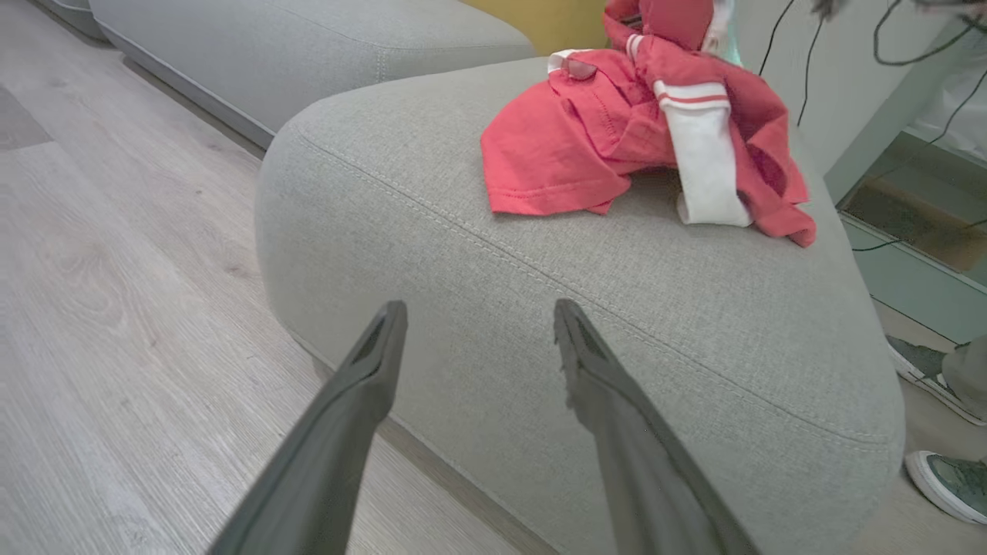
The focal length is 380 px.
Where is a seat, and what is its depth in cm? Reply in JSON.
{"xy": [617, 324], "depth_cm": 23.6}
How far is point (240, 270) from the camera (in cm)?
60.0
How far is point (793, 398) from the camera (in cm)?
22.0
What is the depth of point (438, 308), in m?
0.269
